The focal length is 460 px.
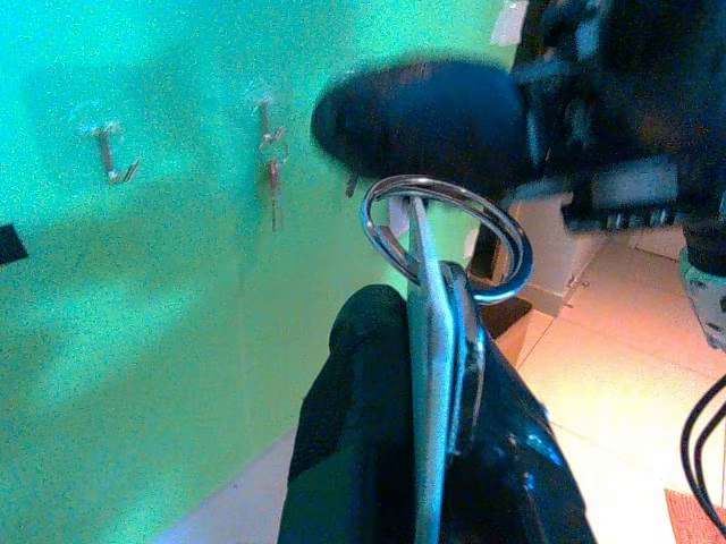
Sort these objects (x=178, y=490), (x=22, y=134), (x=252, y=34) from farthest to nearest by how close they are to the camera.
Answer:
(x=178, y=490) > (x=252, y=34) > (x=22, y=134)

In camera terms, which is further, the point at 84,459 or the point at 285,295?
the point at 285,295

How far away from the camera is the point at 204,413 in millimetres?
357

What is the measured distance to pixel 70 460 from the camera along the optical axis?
278 mm

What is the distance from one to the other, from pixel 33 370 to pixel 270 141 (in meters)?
0.193

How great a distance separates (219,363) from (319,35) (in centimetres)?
24.8

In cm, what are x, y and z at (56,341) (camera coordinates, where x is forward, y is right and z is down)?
(24.5, -16.6, 3.5)

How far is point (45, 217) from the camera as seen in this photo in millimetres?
219

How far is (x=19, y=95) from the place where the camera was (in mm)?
194

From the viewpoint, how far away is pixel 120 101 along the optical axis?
0.226 m

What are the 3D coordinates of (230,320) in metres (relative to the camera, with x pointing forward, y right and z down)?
(0.343, -0.100, 0.033)

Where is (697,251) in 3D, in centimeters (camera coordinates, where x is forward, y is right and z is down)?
(26.9, 19.7, -1.5)

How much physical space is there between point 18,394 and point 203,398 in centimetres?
12.8

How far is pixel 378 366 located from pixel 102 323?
0.248 m

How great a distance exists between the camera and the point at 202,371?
0.338m

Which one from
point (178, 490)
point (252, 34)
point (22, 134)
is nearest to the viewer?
point (22, 134)

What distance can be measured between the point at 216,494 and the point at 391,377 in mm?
411

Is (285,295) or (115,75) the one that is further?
(285,295)

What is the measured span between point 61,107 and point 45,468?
0.671 ft

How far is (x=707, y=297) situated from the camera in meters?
0.285

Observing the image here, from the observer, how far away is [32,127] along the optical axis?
0.659ft

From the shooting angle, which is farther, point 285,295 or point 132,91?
point 285,295

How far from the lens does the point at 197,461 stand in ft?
1.224
